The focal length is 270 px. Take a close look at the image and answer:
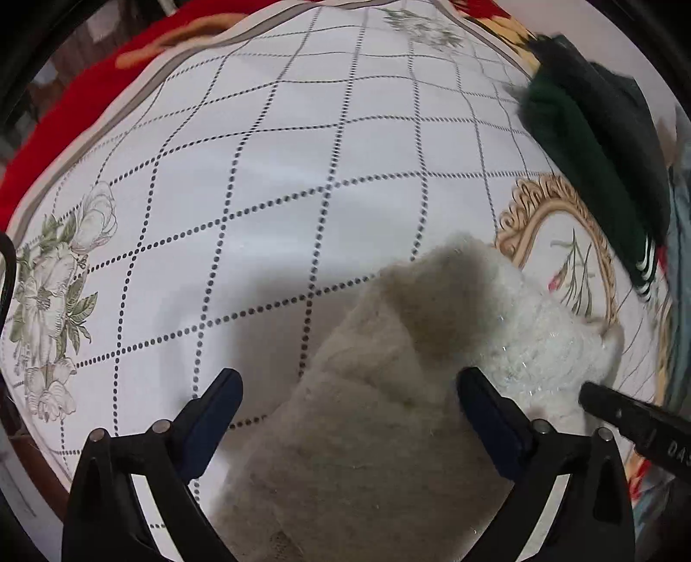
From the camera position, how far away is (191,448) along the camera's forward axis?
61mm

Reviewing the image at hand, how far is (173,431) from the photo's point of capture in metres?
0.06

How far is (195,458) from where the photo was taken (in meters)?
0.06

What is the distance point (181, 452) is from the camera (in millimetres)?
56

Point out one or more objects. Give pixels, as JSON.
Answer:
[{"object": "dark green garment", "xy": [591, 143]}, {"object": "white bedspread", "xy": [259, 173]}, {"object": "fluffy white sweater", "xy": [389, 411]}]
